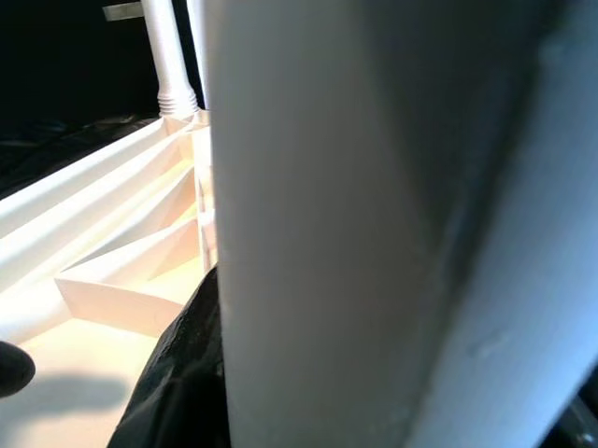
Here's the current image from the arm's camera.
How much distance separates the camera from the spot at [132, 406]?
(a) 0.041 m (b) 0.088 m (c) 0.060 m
c

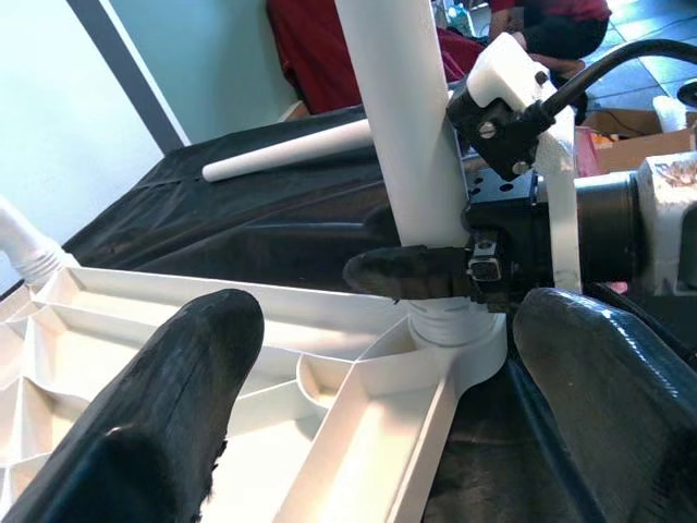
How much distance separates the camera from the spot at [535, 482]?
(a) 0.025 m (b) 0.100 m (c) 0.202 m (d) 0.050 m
c

